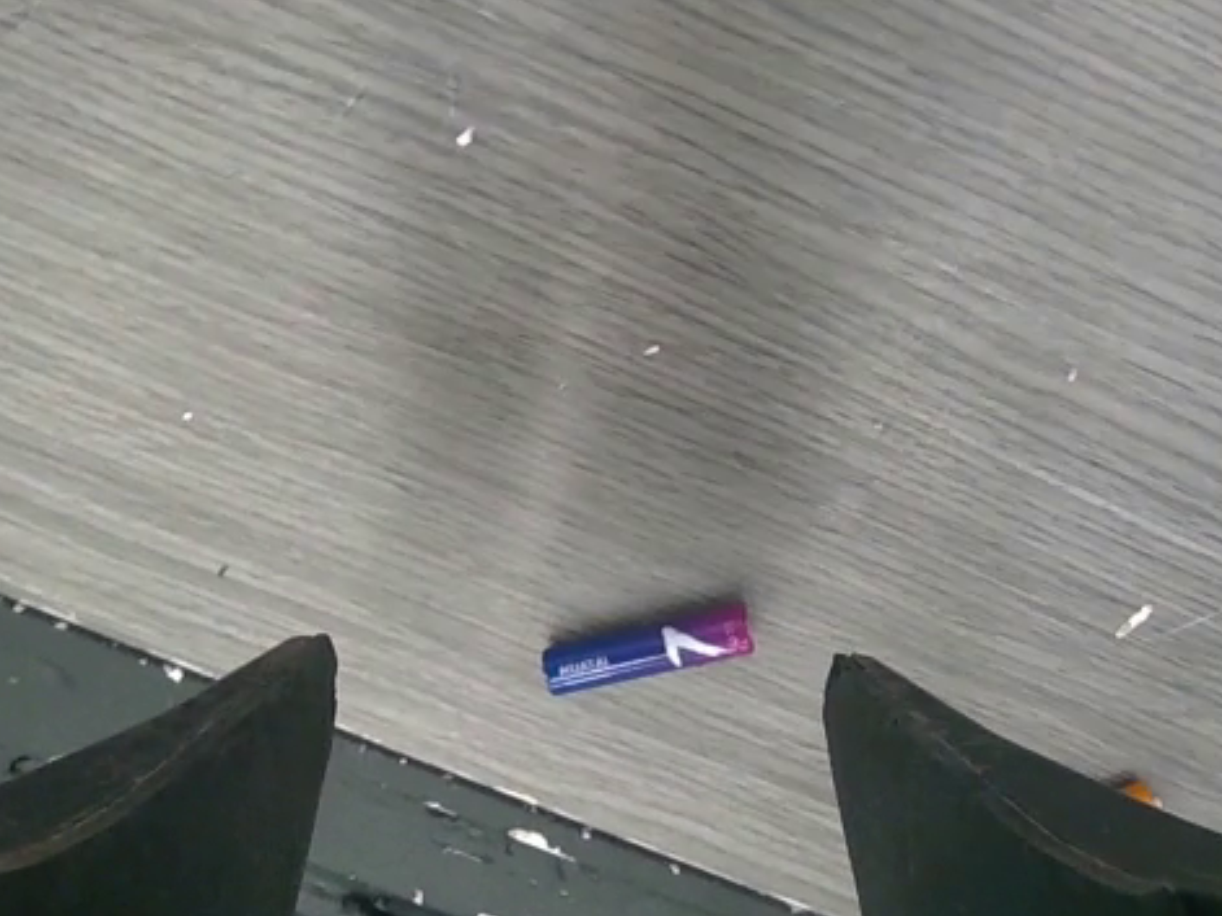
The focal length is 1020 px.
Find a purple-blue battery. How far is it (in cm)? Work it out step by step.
Pixel: (709, 637)
Endpoints: (547, 674), (749, 627)
Size in the image = √((749 − 547)² + (674 − 627)²) = 207 px
Actual size ≈ 4.2 cm
Depth = focal length × actual size ÷ size in the image = 1020 × 4.2 ÷ 207 = 20.7 cm
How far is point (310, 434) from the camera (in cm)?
20.0
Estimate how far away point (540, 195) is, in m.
0.178
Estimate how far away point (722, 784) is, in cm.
22.6
